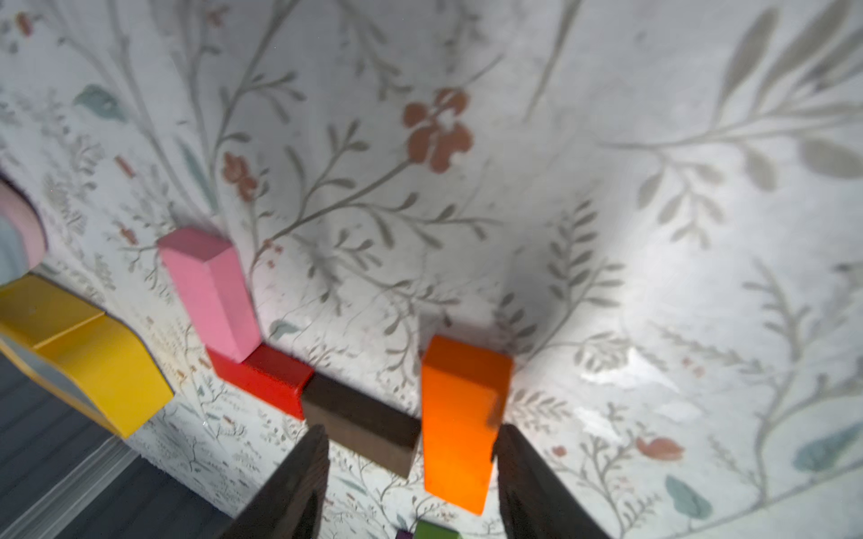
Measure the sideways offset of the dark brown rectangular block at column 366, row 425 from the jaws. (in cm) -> 2.5 centimeters to the left
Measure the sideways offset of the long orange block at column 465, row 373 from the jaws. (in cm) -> 1.5 centimeters to the right
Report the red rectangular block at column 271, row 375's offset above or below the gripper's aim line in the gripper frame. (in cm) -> 2.8 centimeters down
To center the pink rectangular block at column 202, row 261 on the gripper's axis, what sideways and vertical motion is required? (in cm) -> 8.7 centimeters to the left / 3.5 centimeters up
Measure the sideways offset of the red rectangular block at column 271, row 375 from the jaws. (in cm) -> 7.6 centimeters to the left
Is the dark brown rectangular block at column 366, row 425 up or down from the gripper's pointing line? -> down
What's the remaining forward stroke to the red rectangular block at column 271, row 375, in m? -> 0.051 meters
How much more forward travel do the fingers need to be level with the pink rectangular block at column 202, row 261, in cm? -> 4.5 centimeters
